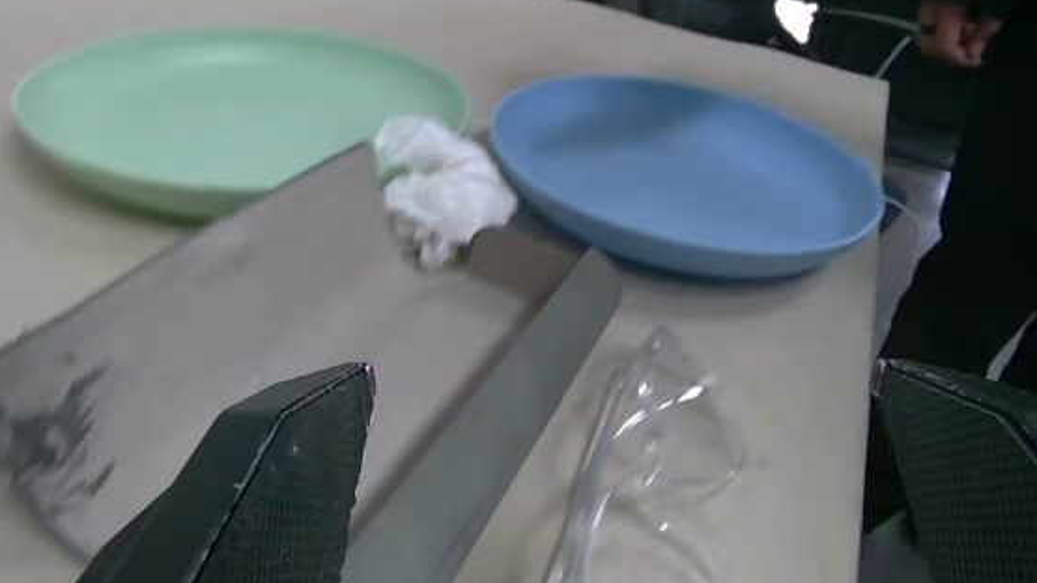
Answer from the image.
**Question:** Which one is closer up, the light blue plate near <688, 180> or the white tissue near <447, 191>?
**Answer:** white tissue

